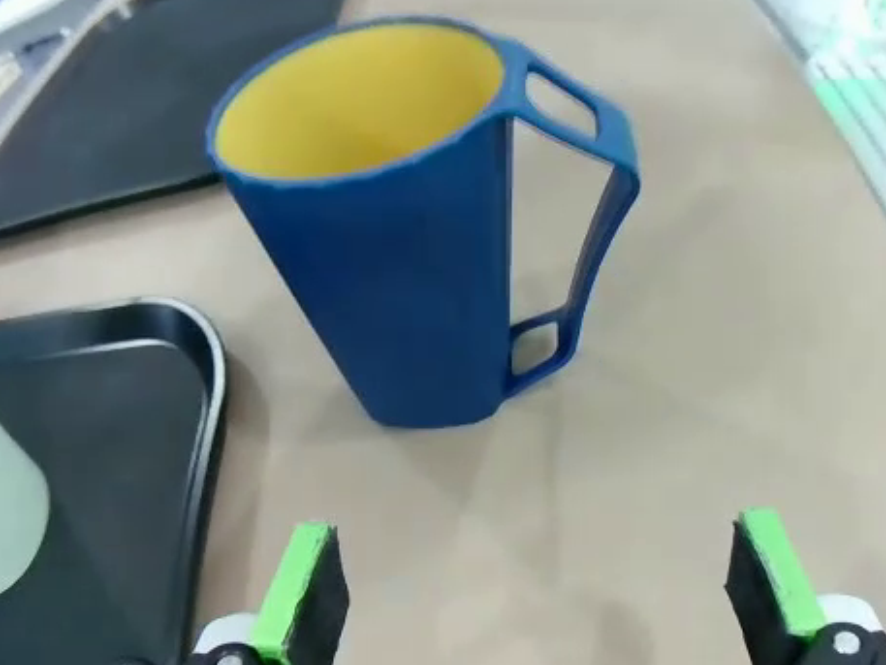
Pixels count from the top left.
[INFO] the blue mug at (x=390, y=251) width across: 4 inches
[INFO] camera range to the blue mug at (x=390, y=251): 6 inches
